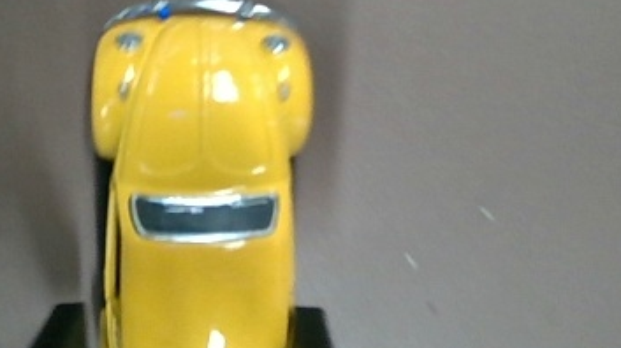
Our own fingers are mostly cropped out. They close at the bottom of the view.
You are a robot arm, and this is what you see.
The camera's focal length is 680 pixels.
The yellow beetle car near (203, 97) sits 2.7 inches from the gripper's fingertips.
